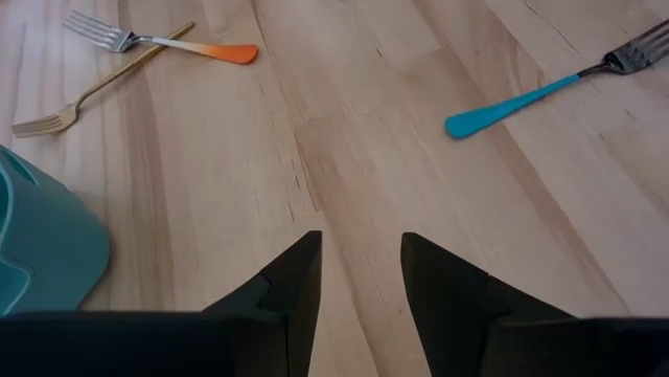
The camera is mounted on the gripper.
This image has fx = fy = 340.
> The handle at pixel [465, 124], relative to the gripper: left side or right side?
right
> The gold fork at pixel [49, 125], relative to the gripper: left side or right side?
left
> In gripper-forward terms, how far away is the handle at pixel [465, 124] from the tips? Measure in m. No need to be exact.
around 0.14 meters
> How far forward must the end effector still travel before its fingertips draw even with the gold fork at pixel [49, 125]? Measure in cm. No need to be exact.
around 21 centimeters
